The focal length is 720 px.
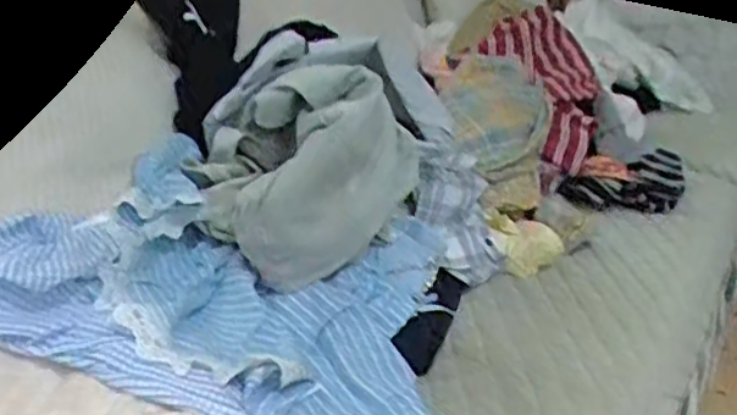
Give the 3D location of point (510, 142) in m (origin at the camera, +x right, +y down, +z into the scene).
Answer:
(0.211, -0.097, 1.071)

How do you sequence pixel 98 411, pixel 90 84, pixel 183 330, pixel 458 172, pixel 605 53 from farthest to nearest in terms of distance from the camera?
pixel 605 53 → pixel 458 172 → pixel 90 84 → pixel 183 330 → pixel 98 411

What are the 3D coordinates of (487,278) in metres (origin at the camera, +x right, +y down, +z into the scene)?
(0.155, 0.093, 0.935)

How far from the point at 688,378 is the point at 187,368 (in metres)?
0.736

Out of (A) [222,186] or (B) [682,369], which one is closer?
(A) [222,186]

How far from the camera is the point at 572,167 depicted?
1.206 metres

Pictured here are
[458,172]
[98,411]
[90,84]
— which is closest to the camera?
[98,411]

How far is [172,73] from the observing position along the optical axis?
2.969ft

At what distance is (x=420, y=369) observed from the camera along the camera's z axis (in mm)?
757

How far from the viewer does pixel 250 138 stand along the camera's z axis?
0.845 meters

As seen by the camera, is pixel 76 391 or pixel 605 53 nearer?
pixel 76 391

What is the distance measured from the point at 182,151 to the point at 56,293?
254 millimetres

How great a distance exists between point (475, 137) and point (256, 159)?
14.36 inches

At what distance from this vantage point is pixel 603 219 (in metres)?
1.089

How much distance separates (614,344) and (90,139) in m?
0.645

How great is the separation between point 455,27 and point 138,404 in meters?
0.998

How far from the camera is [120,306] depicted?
0.663 meters

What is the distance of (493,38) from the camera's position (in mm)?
1315

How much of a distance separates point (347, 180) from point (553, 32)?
0.799 metres

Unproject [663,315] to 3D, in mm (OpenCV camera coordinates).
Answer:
(407, 149, 994)

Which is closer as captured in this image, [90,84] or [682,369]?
[90,84]

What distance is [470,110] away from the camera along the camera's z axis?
1.078 meters

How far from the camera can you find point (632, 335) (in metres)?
0.881
